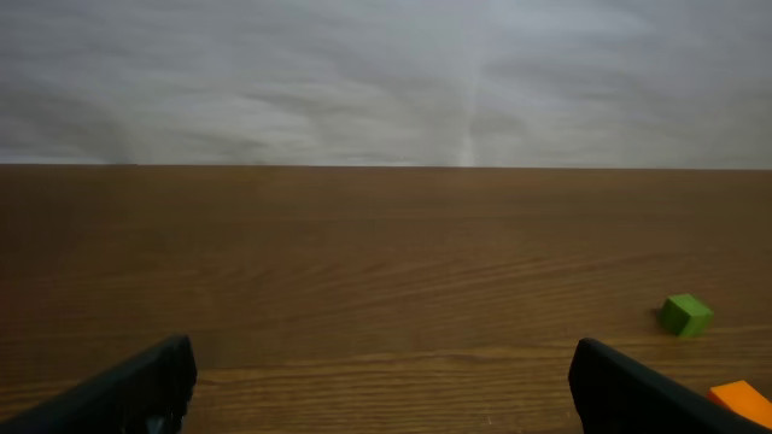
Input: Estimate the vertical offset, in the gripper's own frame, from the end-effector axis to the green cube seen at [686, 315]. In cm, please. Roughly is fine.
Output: down 16
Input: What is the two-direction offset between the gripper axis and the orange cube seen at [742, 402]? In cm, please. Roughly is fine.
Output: right 27 and down 18
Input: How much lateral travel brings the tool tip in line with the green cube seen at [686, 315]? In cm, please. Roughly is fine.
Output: right 27
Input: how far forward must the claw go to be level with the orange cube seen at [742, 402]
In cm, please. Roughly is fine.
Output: 14
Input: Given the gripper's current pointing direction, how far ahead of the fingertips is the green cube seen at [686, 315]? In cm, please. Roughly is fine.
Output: 21
